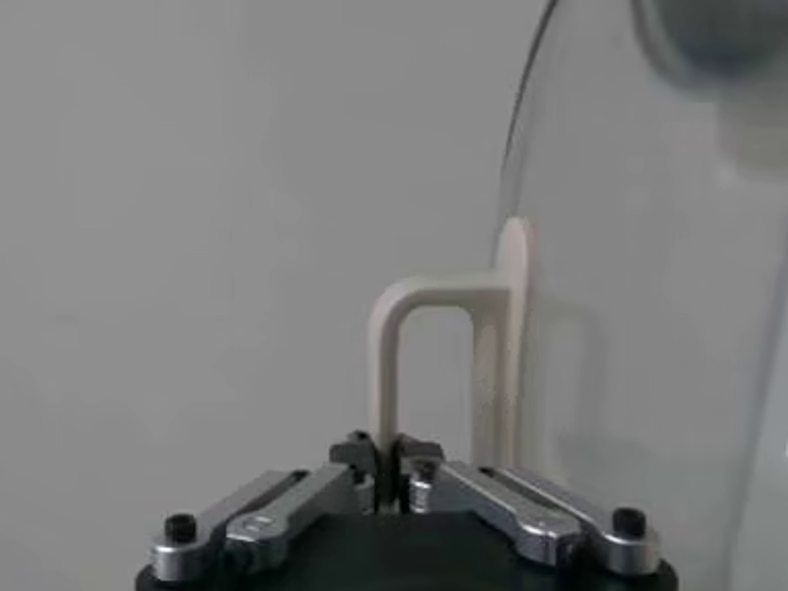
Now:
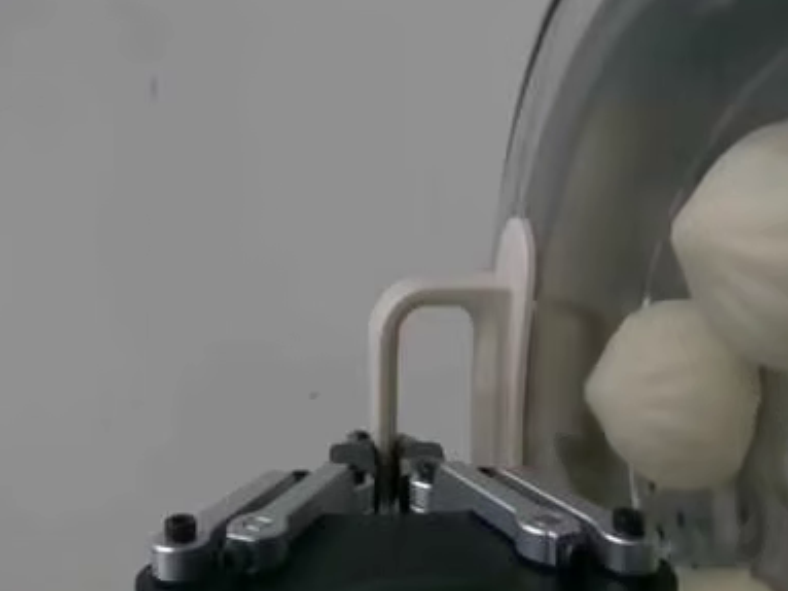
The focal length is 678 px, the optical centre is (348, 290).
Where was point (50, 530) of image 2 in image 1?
[142, 181]
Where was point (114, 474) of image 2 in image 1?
[204, 119]
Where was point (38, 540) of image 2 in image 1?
[130, 192]
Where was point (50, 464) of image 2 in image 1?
[141, 110]
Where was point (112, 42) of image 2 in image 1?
out of view
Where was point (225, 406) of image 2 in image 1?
[315, 42]
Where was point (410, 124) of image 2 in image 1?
out of view
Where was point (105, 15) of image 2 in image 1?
out of view
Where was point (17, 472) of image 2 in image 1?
[109, 121]
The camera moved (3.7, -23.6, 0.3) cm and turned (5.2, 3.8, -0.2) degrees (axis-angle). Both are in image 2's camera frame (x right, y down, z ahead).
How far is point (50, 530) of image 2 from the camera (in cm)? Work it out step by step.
In image 1: (142, 181)
Lens distortion: small
Corrected for the turn = (142, 181) rotated by (-5.2, -3.8, 0.2) degrees = (95, 241)
Disparity in y = 241 − 530 = -289 px
Pixels from centre = 241 − 290 = -49 px
Depth = (focal length × move down − pixels from centre × move ahead) ÷ disparity = (678 × (-23.6) − (-49) × 0.3) ÷ (-289) = (-16000.8 − (-14.7)) ÷ (-289) = -15986.1 ÷ (-289) = 55.3 cm
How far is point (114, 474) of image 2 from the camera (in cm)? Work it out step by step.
In image 1: (204, 119)
Lens distortion: small
Corrected for the turn = (204, 119) rotated by (-5.2, -3.8, 0.2) degrees = (160, 180)
Disparity in y = 180 − 474 = -294 px
Pixels from centre = 180 − 290 = -110 px
Depth = (focal length × move down − pixels from centre × move ahead) ÷ disparity = (678 × (-23.6) − (-110) × 0.3) ÷ (-294) = (-16000.8 − (-33)) ÷ (-294) = -15967.8 ÷ (-294) = 54.3 cm
